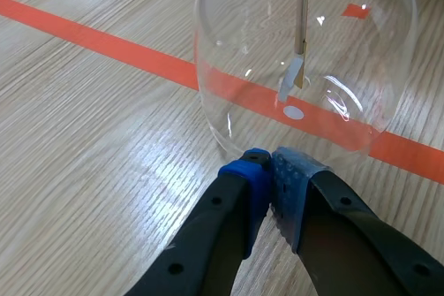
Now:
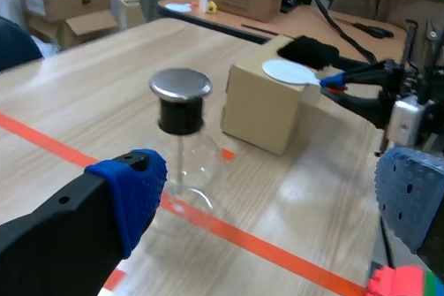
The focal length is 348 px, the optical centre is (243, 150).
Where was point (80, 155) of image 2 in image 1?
[112, 38]
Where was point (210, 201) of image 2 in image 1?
[355, 95]
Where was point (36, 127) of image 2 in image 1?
[47, 8]
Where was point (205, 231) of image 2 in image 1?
[355, 154]
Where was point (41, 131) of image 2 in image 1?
[53, 12]
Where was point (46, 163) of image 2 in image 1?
[61, 59]
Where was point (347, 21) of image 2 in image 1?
out of view
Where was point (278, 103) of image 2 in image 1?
out of view
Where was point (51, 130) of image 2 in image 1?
[69, 8]
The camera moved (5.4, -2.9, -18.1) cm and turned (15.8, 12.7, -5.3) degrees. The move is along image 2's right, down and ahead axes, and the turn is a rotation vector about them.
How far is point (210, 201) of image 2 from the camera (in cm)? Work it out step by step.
Match in image 1: (355, 95)
Lens distortion: small
With the camera's turn undone = (355, 95) rotated by (-15.8, -12.7, 5.3) degrees = (274, 199)
Parallax in x = 274 − 210 = 64 px
Pixels from centre = 274 − 243 = 31 px
Depth = (focal length × move right − pixels from centre × move ahead) / parallax = (348 × 5.4 − 31 × (-18.1)) / 64 = (1879.2 − (-561.1)) / 64 = 2440.3 / 64 = 38.1 cm
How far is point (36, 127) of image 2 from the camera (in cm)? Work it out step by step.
Match in image 1: (47, 8)
Lens distortion: small
With the camera's turn undone = (47, 8) rotated by (-15.8, -12.7, 5.3) degrees = (-36, 76)
Parallax in x = -36 − 36 = -72 px
Pixels from centre = -36 − 243 = -279 px
Depth = (focal length × move right − pixels from centre × move ahead) / parallax = (348 × 5.4 − (-279) × (-18.1)) / (-72) = (1879.2 − 5049.9) / (-72) = -3170.7 / (-72) = 44.0 cm
